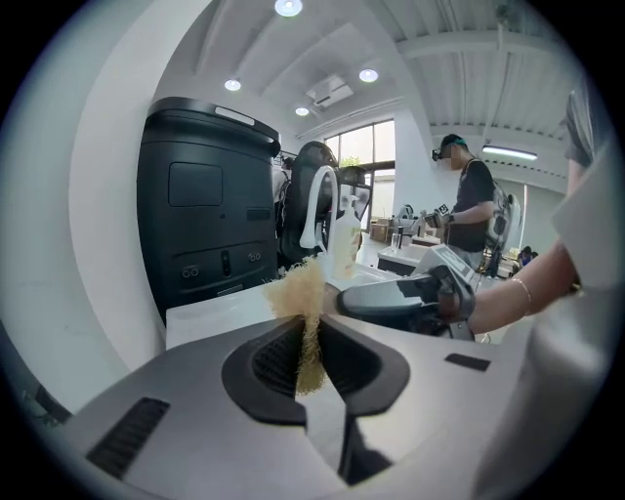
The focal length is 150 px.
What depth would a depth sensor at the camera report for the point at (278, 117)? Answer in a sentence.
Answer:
That's 4.57 meters.
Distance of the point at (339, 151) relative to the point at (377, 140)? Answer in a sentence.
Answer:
It comes to 1.74 meters.
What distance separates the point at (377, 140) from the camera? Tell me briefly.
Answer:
Roughly 4.35 meters from the viewpoint.
